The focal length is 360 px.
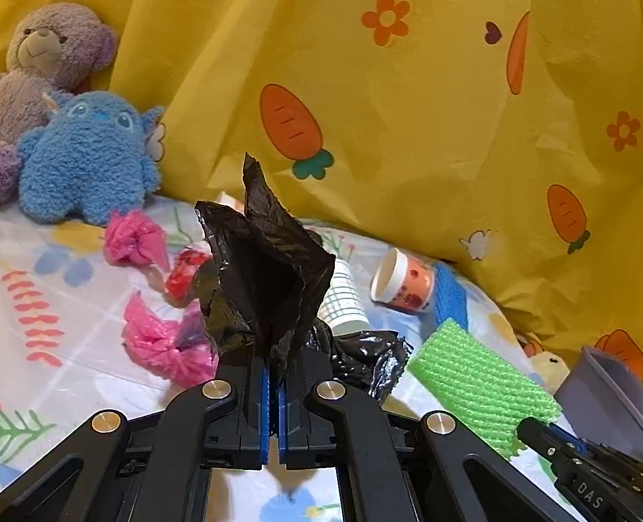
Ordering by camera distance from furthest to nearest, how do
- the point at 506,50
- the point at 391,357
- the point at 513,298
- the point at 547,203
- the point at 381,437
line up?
the point at 513,298 → the point at 547,203 → the point at 506,50 → the point at 391,357 → the point at 381,437

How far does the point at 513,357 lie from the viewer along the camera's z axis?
442 mm

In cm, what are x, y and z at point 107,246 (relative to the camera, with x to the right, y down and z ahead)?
(-21.9, -1.2, 31.5)

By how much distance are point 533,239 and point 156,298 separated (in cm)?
65.5

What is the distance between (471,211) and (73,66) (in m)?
0.651

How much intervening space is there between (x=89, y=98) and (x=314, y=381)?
1.560 feet

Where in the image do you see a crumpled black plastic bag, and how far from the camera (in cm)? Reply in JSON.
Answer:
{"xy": [271, 265], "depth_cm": 9.4}

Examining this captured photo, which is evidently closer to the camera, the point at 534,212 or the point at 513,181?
the point at 513,181

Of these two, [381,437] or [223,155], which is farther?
[223,155]

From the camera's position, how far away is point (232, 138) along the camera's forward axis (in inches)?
18.15

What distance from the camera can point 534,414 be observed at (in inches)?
7.80

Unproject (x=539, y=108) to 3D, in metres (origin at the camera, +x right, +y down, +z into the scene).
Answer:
(0.403, -0.259, 0.504)

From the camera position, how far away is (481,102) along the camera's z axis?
415mm

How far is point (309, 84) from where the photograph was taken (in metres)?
0.483

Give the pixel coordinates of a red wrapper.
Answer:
(185,271)

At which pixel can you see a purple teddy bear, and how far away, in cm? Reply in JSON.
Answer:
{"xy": [6, 97], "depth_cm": 32.2}

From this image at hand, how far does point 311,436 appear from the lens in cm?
7.3

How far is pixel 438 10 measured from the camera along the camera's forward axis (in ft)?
1.249

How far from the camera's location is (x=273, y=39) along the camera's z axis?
1.361ft

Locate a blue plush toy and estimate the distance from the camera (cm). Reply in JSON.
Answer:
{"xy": [86, 161], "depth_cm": 33.6}

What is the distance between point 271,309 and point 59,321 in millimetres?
247
